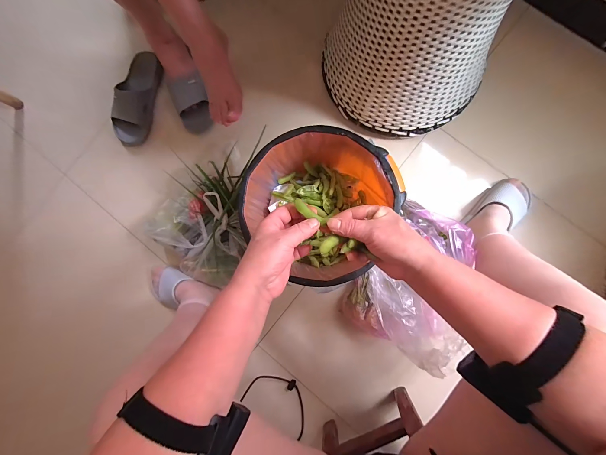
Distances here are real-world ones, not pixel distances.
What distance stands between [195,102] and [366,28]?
1.669 feet

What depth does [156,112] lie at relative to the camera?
77.4cm

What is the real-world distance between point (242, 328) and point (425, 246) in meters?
0.21

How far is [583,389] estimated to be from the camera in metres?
0.21

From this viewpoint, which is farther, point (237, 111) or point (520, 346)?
point (237, 111)

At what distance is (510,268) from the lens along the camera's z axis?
0.45 metres

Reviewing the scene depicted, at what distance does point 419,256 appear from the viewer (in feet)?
0.91

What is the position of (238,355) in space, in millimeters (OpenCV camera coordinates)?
(-65, 128, 257)

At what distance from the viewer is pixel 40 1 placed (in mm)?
958

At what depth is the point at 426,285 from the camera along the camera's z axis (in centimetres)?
27.8

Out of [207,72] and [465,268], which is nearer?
[465,268]

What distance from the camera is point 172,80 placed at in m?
0.73

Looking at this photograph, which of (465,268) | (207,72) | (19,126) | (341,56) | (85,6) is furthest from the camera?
(85,6)

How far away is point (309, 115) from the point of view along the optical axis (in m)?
0.90

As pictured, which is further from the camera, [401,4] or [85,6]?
[85,6]

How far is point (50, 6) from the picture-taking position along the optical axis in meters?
0.96

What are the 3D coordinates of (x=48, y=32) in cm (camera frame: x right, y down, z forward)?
(-95.0, -72.5, 95.9)

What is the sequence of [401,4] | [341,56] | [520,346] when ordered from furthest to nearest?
[341,56] → [401,4] → [520,346]

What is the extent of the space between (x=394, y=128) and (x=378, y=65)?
17.5 centimetres

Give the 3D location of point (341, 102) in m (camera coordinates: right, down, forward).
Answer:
(0.105, -0.341, 0.703)

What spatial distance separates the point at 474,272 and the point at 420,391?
564 mm

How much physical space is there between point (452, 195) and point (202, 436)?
1635 millimetres

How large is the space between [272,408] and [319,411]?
5.01 inches
